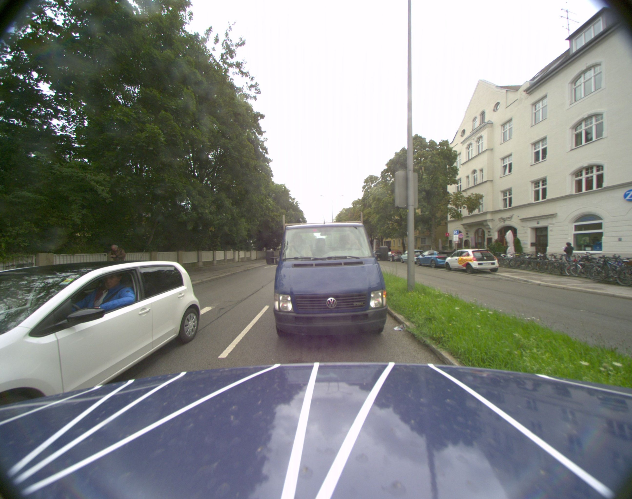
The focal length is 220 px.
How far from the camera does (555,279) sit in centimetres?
1119

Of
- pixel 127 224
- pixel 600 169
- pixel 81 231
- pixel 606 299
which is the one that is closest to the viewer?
pixel 606 299

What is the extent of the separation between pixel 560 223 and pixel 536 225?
1.96 metres

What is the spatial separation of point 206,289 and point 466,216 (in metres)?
30.9

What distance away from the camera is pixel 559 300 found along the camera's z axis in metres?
7.29

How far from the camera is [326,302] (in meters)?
3.22

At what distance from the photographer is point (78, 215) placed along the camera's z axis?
27.3 feet

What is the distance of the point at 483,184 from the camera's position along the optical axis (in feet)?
83.8

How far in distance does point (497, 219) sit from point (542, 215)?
487 cm

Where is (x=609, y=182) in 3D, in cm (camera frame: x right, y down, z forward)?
(1959, -465, 1488)

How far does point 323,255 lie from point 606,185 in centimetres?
2227

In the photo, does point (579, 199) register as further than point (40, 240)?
Yes

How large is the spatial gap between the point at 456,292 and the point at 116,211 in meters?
15.9

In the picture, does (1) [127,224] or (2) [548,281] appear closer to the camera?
(2) [548,281]

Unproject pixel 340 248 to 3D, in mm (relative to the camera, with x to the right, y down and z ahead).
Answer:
(531, -70, 5109)

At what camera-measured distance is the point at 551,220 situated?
18621mm

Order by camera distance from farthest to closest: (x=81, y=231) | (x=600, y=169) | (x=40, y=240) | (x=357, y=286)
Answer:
(x=600, y=169)
(x=81, y=231)
(x=40, y=240)
(x=357, y=286)

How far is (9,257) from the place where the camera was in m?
7.62

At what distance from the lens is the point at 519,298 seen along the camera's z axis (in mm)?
7535

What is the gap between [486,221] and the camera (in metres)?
25.1

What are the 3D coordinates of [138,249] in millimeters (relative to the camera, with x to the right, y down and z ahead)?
(-10854, -130, 13485)

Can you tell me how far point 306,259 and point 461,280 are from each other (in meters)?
10.8

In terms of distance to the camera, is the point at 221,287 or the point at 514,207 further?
the point at 514,207
